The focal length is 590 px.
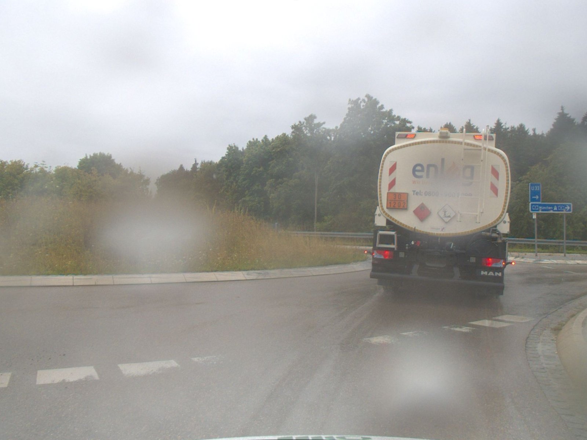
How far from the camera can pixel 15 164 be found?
2115 cm

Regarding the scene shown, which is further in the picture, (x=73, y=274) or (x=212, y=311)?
(x=212, y=311)

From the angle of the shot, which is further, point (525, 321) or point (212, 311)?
point (212, 311)

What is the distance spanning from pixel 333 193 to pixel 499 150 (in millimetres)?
3064

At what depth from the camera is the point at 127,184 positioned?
15.0 meters

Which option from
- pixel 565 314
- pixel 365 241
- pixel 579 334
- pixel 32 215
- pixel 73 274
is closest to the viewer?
pixel 579 334

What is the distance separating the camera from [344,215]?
11.2 meters

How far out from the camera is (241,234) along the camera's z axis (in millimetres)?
15617

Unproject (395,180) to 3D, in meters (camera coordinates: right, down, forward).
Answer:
(1.91, -0.71, 11.11)

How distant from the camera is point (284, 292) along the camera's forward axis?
15.6 meters

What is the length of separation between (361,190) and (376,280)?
5.29ft

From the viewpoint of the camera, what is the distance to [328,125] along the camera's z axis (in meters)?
11.1

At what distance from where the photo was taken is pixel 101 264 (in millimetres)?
14733

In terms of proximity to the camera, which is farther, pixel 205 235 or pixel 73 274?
pixel 205 235

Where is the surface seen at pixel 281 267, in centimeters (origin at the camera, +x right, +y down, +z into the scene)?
(-33, 122, 1585)

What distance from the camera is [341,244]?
11.1m

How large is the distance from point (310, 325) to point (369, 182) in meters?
3.57

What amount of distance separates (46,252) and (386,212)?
8.44 m

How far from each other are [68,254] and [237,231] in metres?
4.23

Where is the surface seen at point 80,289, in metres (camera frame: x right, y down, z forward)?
(-5.25, 1.62, 14.61)

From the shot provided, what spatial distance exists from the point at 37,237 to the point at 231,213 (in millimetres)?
5099

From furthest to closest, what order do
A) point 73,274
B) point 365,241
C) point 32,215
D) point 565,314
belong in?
point 32,215 > point 73,274 > point 365,241 > point 565,314

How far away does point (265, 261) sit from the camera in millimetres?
15713
